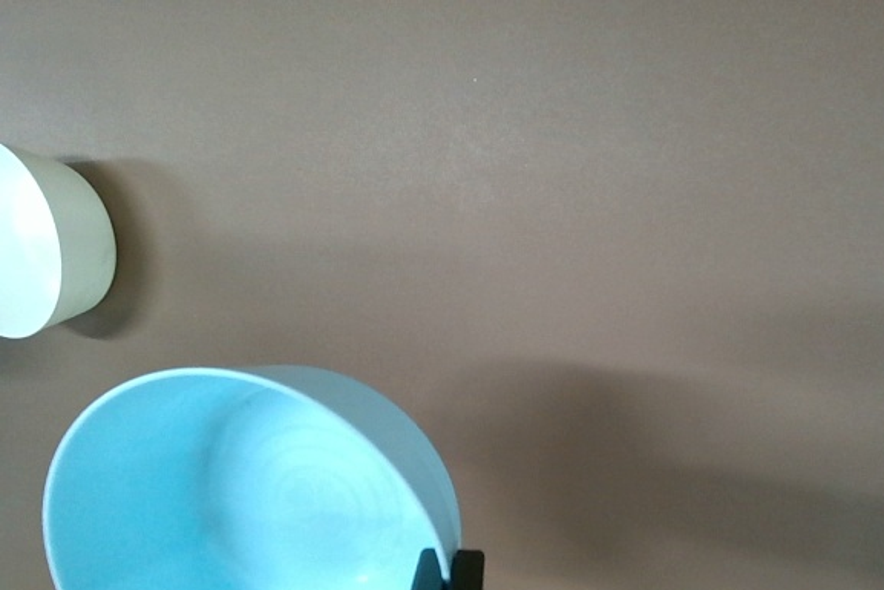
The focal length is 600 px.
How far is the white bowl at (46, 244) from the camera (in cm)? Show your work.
Physical span ≈ 9.8 cm
Edges: (58, 161), (58, 322)
Span in pixels = 322 − 161 = 161 px
Distance from the camera = focal length × physical span / span in pixels = 600 × 9.8 / 161 = 36.5 cm
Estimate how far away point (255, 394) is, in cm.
18.5
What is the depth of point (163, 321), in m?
0.38
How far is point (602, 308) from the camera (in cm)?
28.5
